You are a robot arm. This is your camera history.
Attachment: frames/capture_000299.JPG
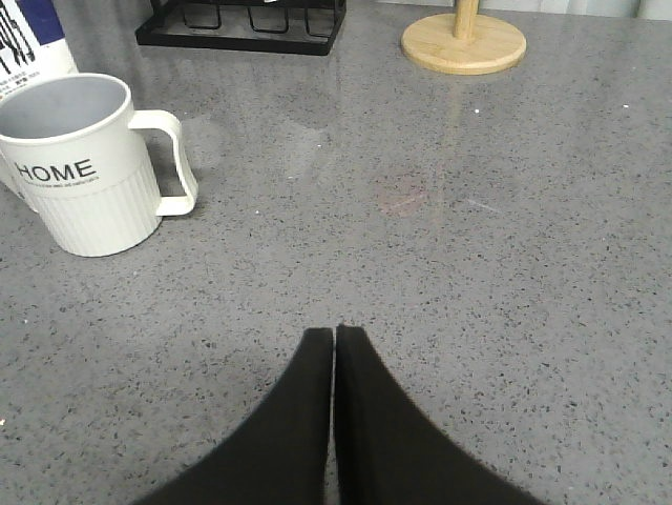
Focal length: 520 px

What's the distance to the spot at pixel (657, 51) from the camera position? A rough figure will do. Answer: 557 mm
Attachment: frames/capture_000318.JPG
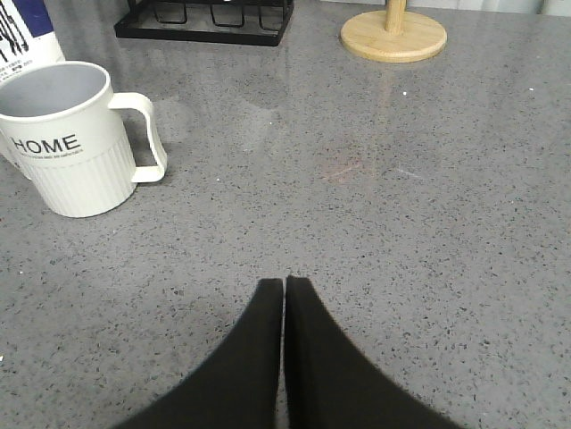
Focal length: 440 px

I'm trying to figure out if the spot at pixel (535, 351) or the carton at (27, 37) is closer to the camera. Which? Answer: The spot at pixel (535, 351)
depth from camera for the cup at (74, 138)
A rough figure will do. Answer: 305 mm
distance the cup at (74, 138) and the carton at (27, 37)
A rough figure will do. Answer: 104 mm
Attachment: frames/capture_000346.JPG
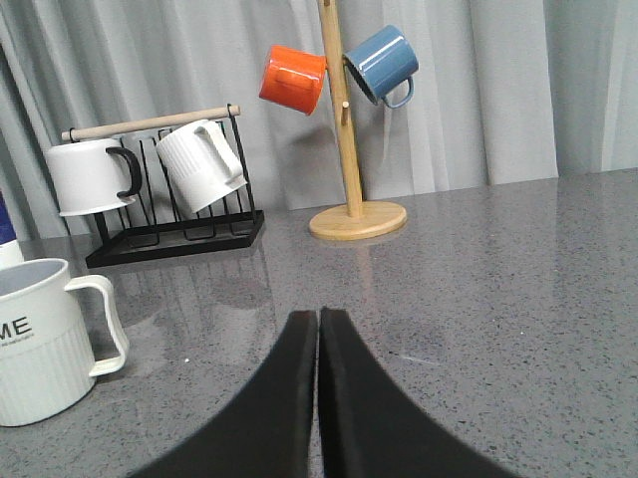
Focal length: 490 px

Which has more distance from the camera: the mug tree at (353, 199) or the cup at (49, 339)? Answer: The mug tree
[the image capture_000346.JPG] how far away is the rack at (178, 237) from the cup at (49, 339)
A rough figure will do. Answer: 381 mm
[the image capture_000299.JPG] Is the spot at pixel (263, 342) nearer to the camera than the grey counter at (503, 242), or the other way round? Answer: The spot at pixel (263, 342)
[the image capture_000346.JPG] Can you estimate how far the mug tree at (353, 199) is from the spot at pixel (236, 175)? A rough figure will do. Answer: 160 mm
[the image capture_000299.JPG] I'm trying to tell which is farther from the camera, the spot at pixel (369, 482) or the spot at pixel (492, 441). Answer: The spot at pixel (492, 441)
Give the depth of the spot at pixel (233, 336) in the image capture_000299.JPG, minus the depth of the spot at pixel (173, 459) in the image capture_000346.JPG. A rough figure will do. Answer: 251 mm
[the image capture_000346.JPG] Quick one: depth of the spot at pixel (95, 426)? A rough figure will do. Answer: 336 mm
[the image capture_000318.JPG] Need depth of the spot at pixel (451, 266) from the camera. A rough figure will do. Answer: 313 mm
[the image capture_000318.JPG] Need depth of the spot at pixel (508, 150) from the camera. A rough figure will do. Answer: 407 mm
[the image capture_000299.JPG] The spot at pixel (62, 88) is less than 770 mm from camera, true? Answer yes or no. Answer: Yes
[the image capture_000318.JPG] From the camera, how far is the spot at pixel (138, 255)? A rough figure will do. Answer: 330 mm
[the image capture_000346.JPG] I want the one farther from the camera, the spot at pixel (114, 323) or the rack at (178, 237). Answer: The rack at (178, 237)
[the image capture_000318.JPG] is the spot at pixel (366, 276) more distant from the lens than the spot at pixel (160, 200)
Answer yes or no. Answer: No
